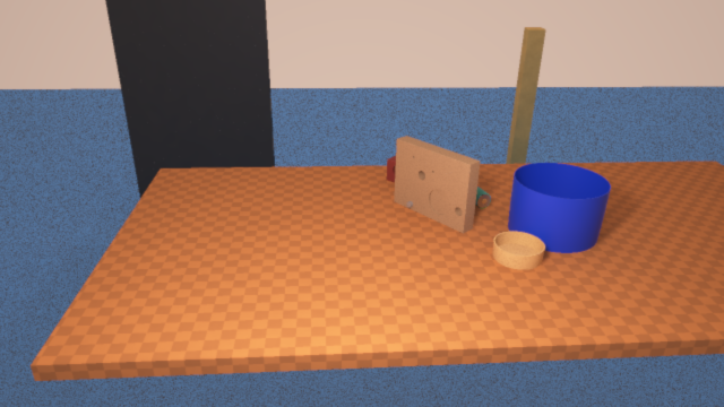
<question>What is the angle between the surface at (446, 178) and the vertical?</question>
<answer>0 degrees</answer>
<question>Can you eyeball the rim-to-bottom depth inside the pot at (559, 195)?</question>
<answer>10 cm</answer>
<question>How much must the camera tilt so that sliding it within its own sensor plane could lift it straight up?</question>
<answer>26 degrees</answer>
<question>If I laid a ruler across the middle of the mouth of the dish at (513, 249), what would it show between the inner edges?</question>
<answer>8 cm</answer>
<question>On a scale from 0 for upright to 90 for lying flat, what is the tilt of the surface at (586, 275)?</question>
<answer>90 degrees</answer>
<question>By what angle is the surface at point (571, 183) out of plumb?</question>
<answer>1 degree</answer>
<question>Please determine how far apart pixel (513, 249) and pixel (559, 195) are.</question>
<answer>20 cm</answer>
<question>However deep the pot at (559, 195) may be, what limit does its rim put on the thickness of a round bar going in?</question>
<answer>16 cm</answer>
